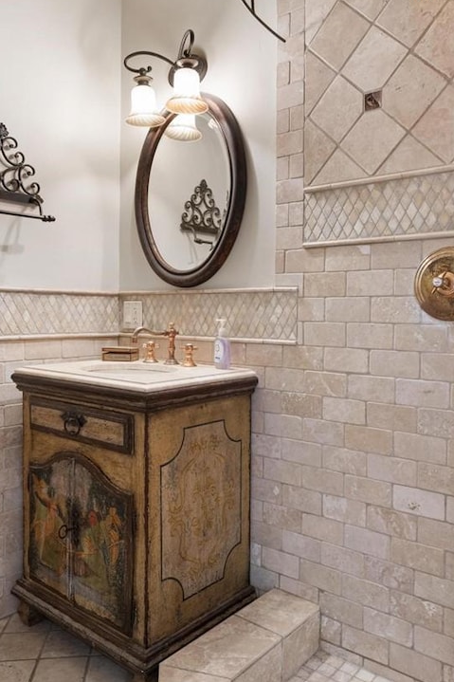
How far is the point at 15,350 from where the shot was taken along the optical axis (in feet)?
7.16

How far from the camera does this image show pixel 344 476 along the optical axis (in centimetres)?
183

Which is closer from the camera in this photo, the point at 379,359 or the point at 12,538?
the point at 379,359

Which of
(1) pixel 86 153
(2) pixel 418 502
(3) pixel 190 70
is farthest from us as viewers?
(1) pixel 86 153

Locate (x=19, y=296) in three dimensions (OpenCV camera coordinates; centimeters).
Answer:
(-84, -18, 219)

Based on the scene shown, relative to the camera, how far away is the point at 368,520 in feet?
5.84

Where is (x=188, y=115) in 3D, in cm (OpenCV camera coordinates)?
(-16, -93, 216)

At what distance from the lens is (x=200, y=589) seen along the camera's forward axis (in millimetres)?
1832

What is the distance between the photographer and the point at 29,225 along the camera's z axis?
222cm

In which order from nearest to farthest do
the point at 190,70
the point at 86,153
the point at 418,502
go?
the point at 418,502 → the point at 190,70 → the point at 86,153

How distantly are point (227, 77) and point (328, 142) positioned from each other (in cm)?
59

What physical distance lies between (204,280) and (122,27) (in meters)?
1.35

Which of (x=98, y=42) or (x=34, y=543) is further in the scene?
(x=98, y=42)

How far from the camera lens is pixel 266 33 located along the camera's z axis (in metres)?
1.99

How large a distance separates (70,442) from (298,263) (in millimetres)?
1017

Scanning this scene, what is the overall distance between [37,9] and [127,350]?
147 cm

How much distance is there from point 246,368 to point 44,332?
2.93 ft

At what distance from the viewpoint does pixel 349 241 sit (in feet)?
5.84

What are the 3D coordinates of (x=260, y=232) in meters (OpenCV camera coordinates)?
(0.13, -0.42, 2.04)

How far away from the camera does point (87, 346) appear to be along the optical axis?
247cm

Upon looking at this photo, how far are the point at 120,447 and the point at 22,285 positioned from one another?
92 centimetres

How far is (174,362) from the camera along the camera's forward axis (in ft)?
7.28

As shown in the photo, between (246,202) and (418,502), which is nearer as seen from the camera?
(418,502)
